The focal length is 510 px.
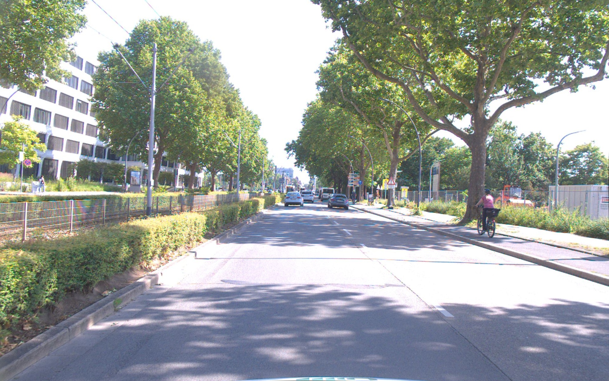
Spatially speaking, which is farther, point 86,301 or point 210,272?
point 210,272

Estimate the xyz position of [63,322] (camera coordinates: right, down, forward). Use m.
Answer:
(-2.67, 1.40, 5.56)

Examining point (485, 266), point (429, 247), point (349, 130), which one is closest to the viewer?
point (485, 266)

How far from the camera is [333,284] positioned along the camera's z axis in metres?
8.76

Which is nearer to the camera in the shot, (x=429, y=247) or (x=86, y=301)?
(x=86, y=301)

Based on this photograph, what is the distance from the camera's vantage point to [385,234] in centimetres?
2051

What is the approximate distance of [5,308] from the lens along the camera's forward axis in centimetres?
440

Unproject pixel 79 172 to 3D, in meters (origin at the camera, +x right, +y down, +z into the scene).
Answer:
(-31.32, -1.91, 69.75)

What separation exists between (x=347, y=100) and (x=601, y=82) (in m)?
25.2

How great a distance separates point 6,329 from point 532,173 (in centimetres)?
7864

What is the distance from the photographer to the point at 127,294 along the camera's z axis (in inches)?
278

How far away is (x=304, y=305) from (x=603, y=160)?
262ft

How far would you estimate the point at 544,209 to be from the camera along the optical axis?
90.5 feet

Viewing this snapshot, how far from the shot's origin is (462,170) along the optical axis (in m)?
75.2

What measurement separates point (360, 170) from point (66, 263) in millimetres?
71893

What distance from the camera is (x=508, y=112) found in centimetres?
2493

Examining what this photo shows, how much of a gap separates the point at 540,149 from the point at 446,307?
7708cm

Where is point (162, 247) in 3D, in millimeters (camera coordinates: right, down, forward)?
(-2747, 1068, 9547)

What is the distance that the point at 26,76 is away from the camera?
104ft

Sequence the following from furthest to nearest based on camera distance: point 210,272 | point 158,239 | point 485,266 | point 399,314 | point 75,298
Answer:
point 485,266
point 210,272
point 158,239
point 399,314
point 75,298

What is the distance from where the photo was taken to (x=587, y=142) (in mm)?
77849

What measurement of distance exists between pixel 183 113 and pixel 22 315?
6860 cm

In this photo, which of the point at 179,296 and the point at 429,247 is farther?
the point at 429,247
